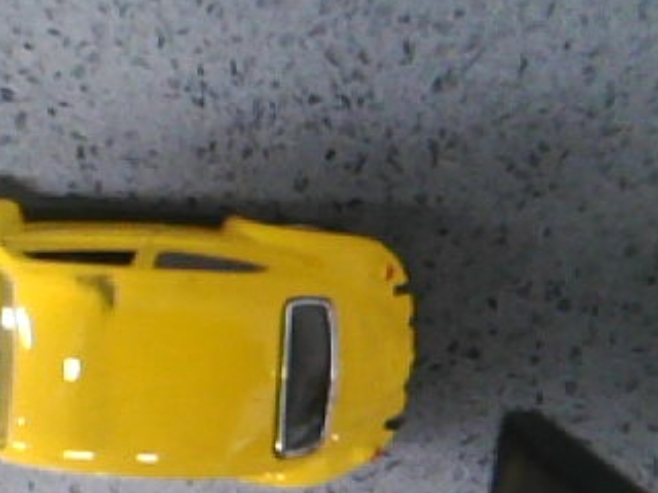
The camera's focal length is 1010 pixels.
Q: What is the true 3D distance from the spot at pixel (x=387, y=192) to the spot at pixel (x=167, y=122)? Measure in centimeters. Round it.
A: They're about 4 centimeters apart.
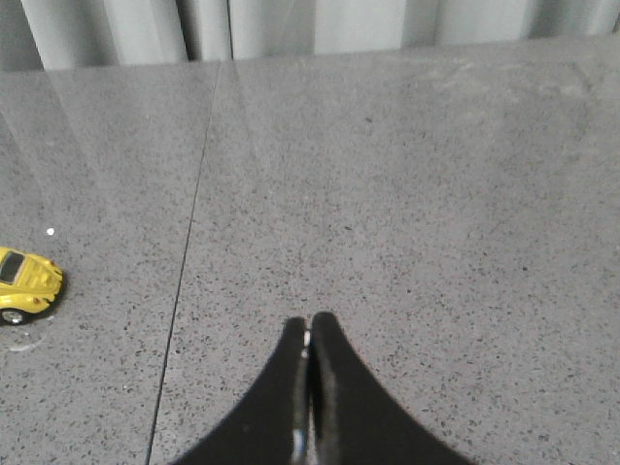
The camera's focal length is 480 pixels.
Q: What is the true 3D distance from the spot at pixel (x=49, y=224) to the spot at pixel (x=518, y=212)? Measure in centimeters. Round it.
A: They're about 37 centimeters apart.
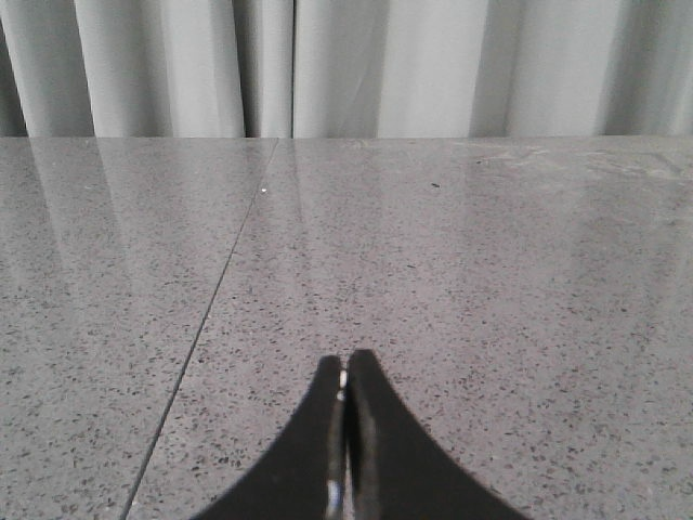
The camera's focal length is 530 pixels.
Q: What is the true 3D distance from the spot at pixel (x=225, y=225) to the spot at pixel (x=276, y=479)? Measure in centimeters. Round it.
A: They're about 36 centimeters apart.
